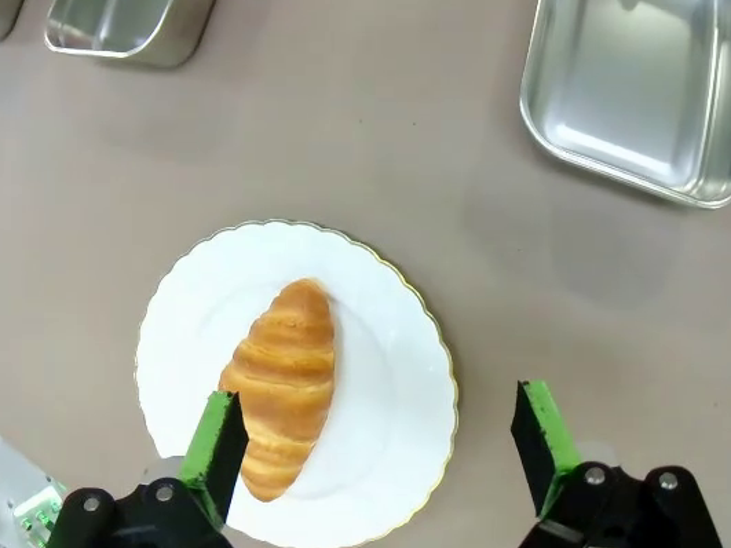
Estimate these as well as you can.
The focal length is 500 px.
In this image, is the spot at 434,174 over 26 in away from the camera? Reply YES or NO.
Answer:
NO
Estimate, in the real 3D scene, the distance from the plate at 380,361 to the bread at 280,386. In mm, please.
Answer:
Just about 59 mm.
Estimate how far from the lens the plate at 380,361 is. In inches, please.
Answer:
Somewhere near 11.1 in.
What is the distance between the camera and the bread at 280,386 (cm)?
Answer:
The bread at 280,386 sits about 27.4 cm away.
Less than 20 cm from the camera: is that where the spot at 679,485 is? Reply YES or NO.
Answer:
YES
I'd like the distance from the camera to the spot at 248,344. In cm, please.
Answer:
Somewhere near 28.6 cm.
